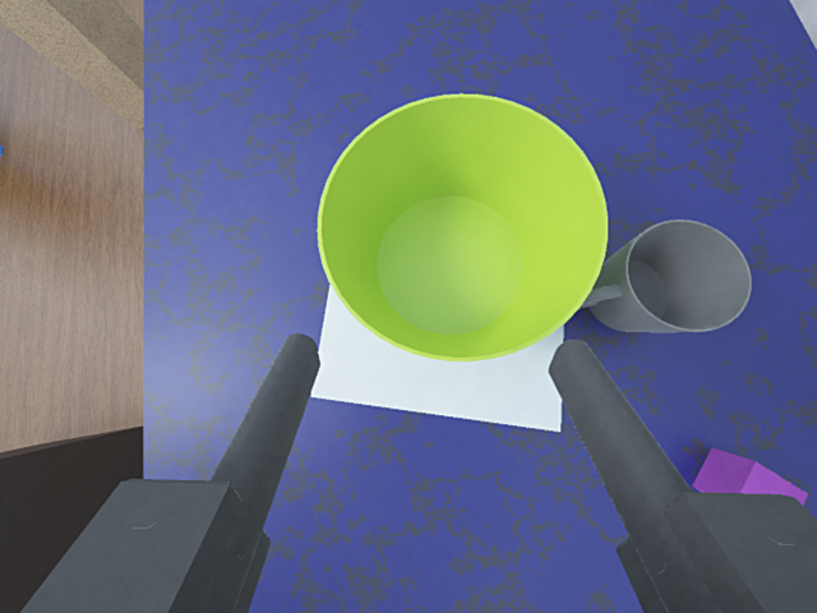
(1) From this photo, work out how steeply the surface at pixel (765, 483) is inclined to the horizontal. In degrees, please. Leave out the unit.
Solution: 0
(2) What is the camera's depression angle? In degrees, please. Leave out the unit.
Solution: 79
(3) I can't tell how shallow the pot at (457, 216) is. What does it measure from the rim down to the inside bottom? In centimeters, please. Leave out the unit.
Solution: 10
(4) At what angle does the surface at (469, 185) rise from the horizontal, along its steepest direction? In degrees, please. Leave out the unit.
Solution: 76
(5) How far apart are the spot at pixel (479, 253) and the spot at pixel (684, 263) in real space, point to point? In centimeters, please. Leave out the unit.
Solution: 18
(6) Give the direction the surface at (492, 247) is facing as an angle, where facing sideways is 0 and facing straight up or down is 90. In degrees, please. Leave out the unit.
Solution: 90
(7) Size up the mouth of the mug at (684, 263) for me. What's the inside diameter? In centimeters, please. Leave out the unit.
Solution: 8
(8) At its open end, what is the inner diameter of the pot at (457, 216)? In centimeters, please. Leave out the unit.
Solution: 20
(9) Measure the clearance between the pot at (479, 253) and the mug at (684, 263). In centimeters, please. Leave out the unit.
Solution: 2
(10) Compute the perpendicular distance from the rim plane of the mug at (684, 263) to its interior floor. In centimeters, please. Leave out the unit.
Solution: 7
